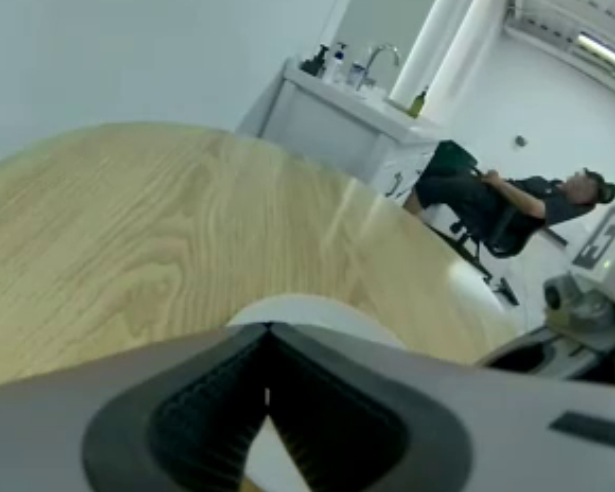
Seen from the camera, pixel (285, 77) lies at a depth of ninety-eight centimetres.
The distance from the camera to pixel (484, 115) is four hundred thirteen centimetres.
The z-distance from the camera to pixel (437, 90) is three hundred seven centimetres.
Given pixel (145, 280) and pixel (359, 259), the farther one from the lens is pixel (359, 259).
